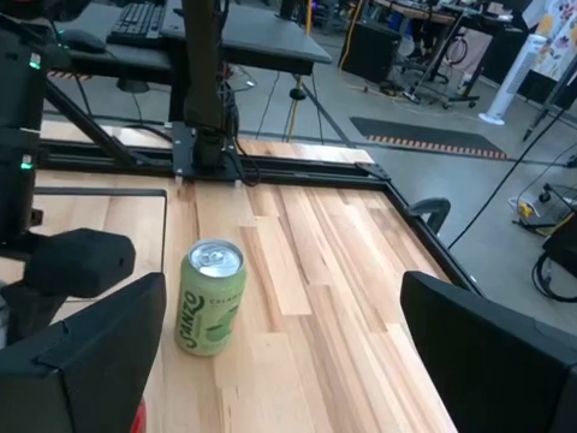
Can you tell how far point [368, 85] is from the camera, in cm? Close to 464.7 cm.
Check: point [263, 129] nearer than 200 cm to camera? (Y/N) N
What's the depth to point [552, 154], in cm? Its depth is about 399.1 cm.
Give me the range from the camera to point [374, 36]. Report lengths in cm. The depth is 467.0 cm.
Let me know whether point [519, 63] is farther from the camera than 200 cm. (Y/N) Y
